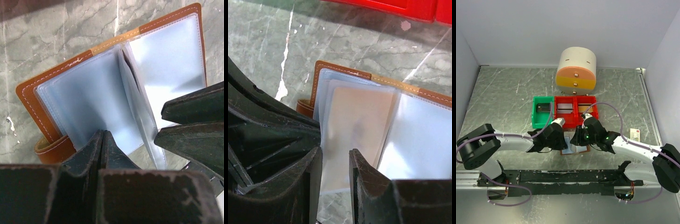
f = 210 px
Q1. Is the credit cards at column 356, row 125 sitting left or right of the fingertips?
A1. Right.

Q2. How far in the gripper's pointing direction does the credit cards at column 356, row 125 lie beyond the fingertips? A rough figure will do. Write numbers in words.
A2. Two centimetres.

